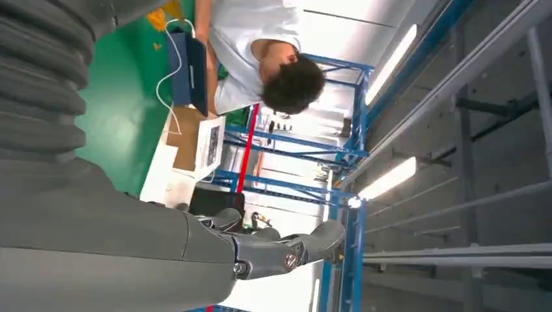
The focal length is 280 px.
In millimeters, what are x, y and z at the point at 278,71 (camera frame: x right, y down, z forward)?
(11, -291, 949)

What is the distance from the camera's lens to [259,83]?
1138 millimetres

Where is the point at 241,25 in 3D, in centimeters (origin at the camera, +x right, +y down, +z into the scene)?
(-12.8, -49.4, 104.0)

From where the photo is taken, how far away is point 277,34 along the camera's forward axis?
1031mm

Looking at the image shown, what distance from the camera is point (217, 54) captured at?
114.6 cm

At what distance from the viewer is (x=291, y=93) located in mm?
939

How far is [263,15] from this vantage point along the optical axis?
101.5 cm

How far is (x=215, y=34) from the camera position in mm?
1082

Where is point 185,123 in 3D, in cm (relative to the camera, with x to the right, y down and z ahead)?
(-29.8, -11.3, 93.2)

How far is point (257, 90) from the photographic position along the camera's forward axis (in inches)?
45.94

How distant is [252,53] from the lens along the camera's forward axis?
1.077 meters

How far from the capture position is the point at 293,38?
1.035 m
